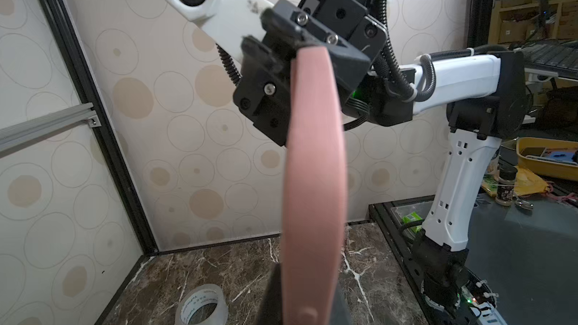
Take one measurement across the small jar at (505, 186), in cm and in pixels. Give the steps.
Physical size ≈ 11.6 cm
Endpoints: (503, 205), (509, 165)
Size in pixels = √((509 - 503)² + (205 - 165)²) = 40 px
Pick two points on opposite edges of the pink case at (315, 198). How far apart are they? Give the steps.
Physical size ≈ 1.3 cm
Endpoints: (283, 196), (347, 200)
Size in pixels = √((347 - 283)² + (200 - 196)²) = 64 px
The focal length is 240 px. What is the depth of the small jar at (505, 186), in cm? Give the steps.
Distance = focal length × physical size / size in pixels = 240 × 11.6 / 40 = 69.6 cm
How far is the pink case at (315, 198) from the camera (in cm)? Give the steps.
Distance = focal length × physical size / size in pixels = 240 × 1.3 / 64 = 4.9 cm
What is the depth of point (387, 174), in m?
0.771
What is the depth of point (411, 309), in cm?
49.0
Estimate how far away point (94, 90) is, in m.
0.631
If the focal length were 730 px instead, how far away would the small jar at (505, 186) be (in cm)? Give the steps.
Distance = focal length × physical size / size in pixels = 730 × 11.6 / 40 = 211.7 cm
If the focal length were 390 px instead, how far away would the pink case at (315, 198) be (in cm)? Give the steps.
Distance = focal length × physical size / size in pixels = 390 × 1.3 / 64 = 7.9 cm
